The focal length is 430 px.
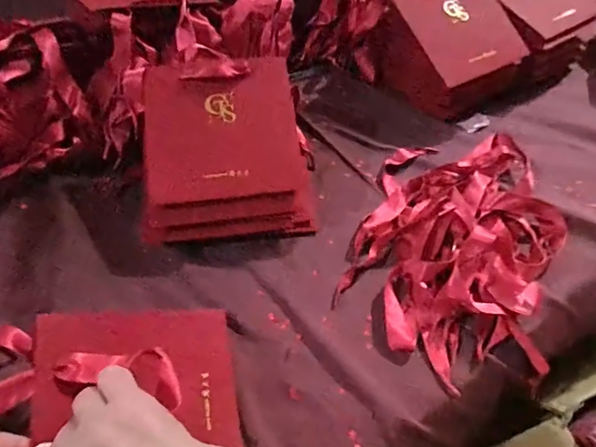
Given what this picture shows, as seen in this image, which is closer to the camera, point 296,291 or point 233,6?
point 296,291

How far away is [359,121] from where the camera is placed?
1.805 feet

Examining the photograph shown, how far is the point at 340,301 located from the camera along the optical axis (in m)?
0.398

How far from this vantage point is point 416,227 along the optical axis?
0.428m

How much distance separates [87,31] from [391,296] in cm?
41.7

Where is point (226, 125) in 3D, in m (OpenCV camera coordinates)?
(-0.067, -0.092, 0.405)

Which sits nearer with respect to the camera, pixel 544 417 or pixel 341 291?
pixel 341 291

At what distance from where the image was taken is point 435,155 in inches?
20.19

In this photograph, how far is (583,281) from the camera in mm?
449

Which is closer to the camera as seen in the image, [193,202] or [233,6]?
[193,202]

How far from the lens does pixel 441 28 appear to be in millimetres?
520

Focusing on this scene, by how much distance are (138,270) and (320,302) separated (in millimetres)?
168

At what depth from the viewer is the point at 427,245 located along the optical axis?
1.336 feet

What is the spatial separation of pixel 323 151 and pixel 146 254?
9.09 inches

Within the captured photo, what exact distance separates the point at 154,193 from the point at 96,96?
0.143 meters

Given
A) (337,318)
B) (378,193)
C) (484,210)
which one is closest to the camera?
(337,318)

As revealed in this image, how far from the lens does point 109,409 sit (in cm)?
24.3

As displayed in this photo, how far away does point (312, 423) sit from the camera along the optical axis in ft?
1.107

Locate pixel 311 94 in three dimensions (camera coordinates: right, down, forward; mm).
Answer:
(18, -170, 566)

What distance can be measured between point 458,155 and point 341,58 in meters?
0.217

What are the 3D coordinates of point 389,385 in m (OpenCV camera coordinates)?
(0.076, 0.135, 0.357)

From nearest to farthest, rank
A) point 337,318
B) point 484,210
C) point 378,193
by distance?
point 337,318, point 484,210, point 378,193

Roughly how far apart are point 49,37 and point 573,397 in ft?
2.147
